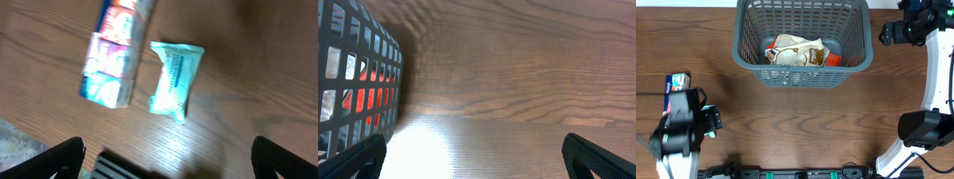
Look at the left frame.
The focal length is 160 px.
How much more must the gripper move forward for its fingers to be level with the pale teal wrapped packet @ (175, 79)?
about 15.8 cm
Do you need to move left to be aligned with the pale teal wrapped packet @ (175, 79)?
no
